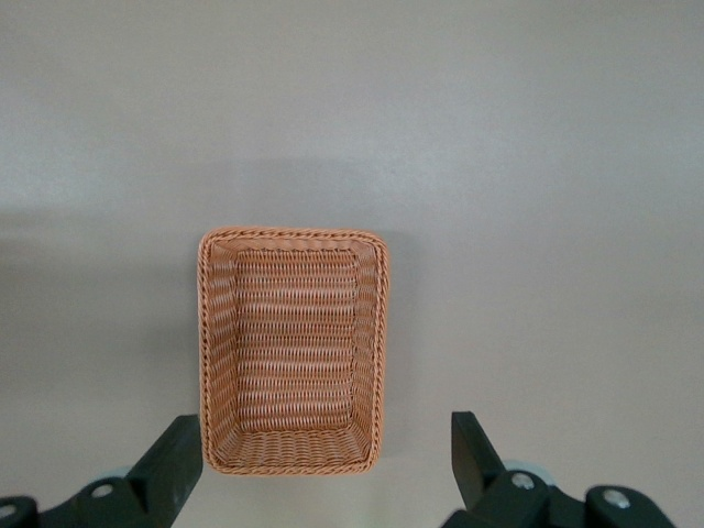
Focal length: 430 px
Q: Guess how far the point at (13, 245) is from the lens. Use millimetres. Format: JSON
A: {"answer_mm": 587}
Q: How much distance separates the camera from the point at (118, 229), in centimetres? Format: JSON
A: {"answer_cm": 59.0}
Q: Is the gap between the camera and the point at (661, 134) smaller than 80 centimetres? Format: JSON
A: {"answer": true}
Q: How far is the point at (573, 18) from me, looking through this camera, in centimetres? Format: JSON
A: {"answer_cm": 57.2}
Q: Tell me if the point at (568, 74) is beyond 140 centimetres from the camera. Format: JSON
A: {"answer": false}
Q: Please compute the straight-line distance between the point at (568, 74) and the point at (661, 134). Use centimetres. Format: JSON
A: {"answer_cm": 16.3}
